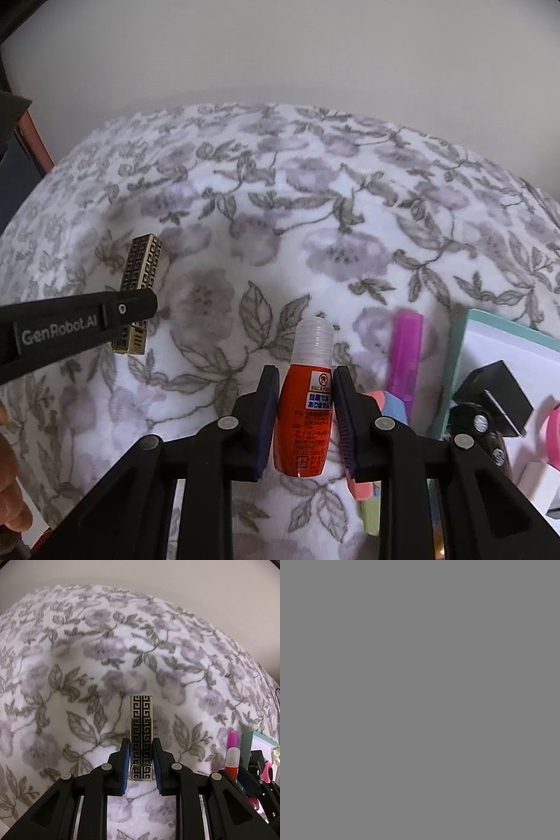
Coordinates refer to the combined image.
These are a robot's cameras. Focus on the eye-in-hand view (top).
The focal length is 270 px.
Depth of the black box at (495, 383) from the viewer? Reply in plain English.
The depth is 11 cm.
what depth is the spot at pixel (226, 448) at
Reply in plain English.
The spot at pixel (226, 448) sits about 7 cm away.
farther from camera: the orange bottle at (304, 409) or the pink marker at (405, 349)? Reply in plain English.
My answer is the pink marker.
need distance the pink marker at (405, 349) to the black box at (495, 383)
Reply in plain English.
That's roughly 7 cm.
